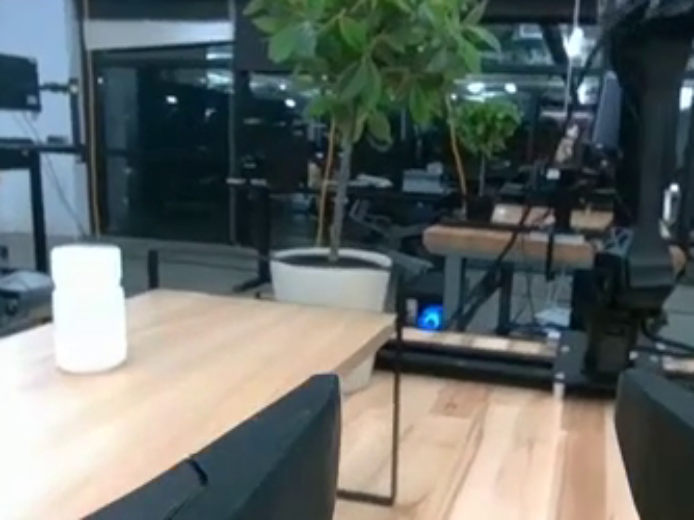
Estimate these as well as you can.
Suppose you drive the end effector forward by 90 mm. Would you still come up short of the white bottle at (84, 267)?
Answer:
Yep
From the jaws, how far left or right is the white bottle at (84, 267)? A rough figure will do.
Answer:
Left 171 mm
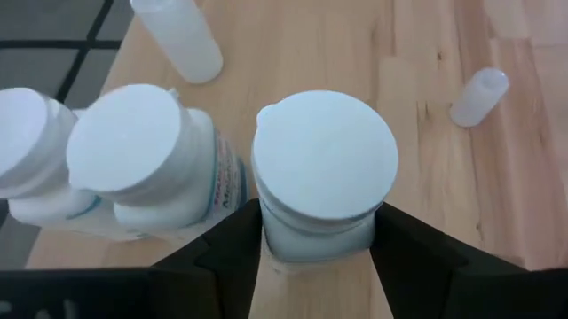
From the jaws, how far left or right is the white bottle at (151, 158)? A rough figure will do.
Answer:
Left 50 mm
